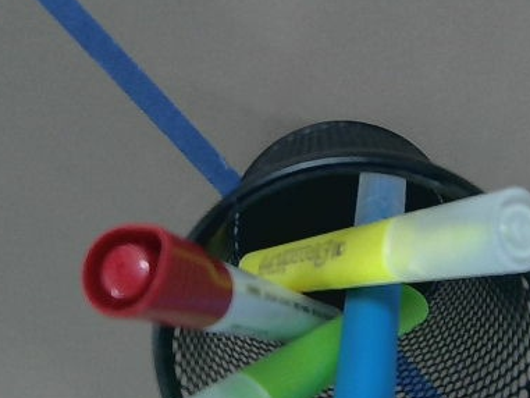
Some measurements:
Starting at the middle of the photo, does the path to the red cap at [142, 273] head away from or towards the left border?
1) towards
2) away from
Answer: 1
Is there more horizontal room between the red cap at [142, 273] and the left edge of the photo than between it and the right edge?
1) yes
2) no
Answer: 2
